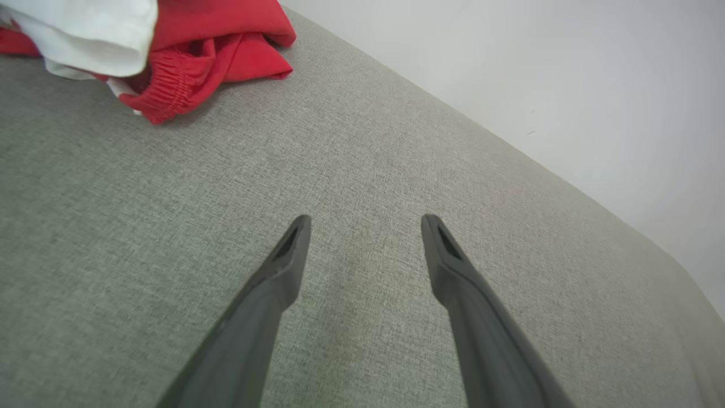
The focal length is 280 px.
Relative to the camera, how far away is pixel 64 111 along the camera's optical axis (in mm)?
135

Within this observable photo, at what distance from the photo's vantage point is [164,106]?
136 mm

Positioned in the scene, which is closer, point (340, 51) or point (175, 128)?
point (175, 128)

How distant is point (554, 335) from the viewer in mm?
191

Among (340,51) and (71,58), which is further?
(340,51)

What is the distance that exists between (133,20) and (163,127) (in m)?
0.060

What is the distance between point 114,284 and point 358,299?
0.357 ft

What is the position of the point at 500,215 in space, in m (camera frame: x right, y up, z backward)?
(0.123, -0.017, -0.243)

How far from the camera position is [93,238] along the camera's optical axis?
11.5 centimetres

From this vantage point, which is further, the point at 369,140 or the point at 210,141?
the point at 369,140

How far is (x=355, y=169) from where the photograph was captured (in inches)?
7.75

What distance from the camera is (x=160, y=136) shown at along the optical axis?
0.149 metres

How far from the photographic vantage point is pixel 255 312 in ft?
0.223

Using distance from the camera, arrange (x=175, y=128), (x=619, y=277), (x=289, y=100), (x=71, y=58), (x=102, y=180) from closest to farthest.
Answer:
(x=71, y=58), (x=102, y=180), (x=175, y=128), (x=289, y=100), (x=619, y=277)

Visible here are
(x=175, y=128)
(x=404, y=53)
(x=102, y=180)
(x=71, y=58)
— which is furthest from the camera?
(x=404, y=53)

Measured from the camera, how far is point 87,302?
4.12 inches

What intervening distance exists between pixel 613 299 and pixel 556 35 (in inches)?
17.88

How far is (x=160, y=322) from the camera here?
0.112 meters

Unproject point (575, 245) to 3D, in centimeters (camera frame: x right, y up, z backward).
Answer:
(22.1, -5.1, -27.8)

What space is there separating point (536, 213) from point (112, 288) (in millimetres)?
331

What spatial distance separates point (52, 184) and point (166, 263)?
6.3cm

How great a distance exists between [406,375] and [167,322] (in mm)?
114

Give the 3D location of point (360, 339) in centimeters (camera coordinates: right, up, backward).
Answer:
(0.0, -7.2, -13.9)
